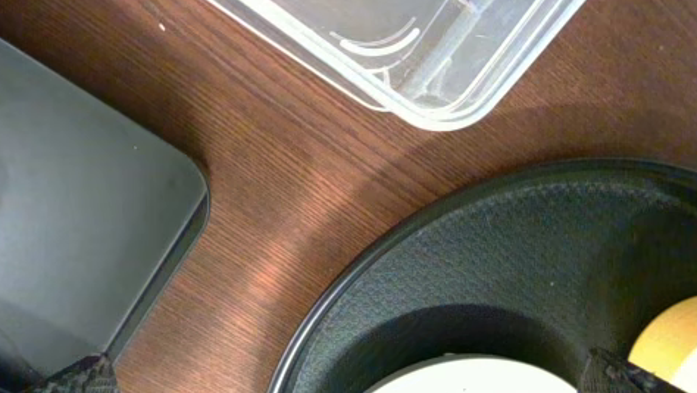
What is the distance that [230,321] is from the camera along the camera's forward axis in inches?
10.43

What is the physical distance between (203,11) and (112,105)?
0.07 m

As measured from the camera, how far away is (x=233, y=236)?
0.26m

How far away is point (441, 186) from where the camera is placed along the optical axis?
0.26m

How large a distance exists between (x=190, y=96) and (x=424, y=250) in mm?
146

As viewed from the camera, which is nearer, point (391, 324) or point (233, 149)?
point (233, 149)

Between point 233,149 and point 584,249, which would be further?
point 584,249

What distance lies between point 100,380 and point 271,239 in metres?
0.17

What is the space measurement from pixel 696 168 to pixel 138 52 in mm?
308

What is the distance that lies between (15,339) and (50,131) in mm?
115

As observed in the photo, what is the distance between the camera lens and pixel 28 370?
25.8cm

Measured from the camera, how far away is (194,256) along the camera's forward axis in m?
0.26

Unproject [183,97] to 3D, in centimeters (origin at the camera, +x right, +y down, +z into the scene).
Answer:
(-8.2, -4.9, 24.0)

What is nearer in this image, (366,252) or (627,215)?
(366,252)

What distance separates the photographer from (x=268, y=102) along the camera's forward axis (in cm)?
24.4

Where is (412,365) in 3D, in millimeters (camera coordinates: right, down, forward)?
(36, 94, 262)

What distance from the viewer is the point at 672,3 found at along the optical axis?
0.25 m

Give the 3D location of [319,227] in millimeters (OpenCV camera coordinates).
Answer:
(-15, 17, 259)

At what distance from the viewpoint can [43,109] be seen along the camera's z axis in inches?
9.19

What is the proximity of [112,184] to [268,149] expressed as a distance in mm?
81

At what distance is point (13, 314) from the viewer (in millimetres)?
252
